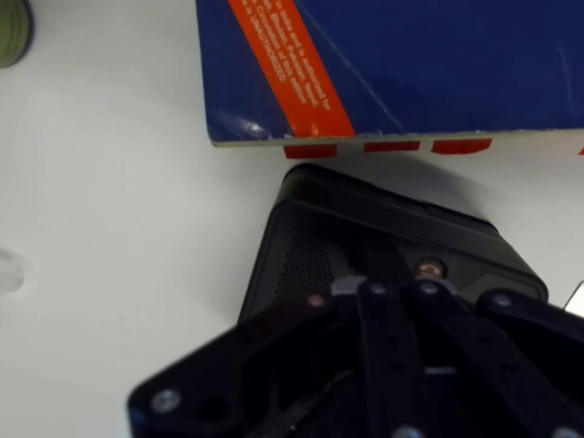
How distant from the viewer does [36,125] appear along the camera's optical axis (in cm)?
25.2

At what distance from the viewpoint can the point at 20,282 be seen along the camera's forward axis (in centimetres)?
28.2

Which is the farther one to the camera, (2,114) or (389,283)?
(2,114)

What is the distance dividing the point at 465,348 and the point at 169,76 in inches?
8.00

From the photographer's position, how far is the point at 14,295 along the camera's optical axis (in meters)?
0.288

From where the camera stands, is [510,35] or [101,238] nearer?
[510,35]

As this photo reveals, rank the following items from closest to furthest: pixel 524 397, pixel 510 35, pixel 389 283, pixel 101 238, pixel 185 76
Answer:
1. pixel 524 397
2. pixel 389 283
3. pixel 510 35
4. pixel 185 76
5. pixel 101 238

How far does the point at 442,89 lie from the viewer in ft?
0.609

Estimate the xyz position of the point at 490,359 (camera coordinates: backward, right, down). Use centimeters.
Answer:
(-9.0, 4.0, 2.9)

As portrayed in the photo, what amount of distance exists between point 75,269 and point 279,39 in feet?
0.627

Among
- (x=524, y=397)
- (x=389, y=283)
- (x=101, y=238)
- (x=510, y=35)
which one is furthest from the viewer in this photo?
(x=101, y=238)

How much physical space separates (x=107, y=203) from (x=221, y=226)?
69 millimetres

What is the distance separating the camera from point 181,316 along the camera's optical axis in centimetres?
28.1

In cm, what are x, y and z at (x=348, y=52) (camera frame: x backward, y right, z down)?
(-18.5, 2.3, -6.9)

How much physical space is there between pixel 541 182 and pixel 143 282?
0.235m

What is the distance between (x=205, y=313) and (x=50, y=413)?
14.6 centimetres

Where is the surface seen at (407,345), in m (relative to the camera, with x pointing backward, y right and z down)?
(-0.095, 0.025, 0.027)

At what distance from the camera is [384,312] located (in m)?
0.112

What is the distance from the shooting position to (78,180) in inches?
10.22

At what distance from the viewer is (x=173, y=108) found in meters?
0.242

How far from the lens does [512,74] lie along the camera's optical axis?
18.2cm

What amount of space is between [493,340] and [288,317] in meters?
0.047

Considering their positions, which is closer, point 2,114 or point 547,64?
point 547,64
